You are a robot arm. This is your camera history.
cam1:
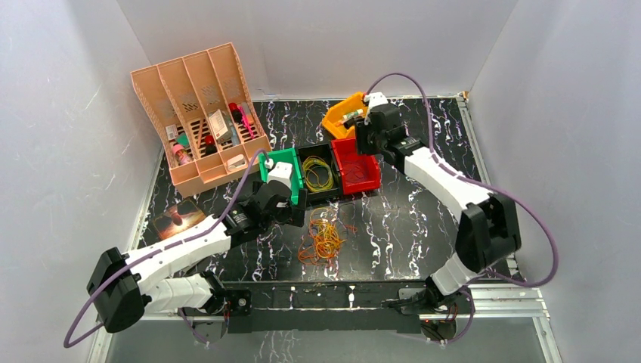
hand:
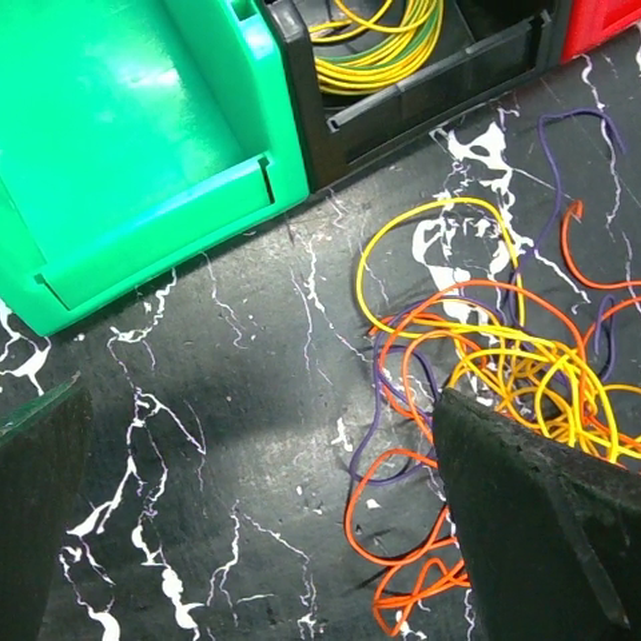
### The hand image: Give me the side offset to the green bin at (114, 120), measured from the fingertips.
64 millimetres to the left.

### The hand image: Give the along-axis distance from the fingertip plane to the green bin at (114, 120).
147 millimetres.

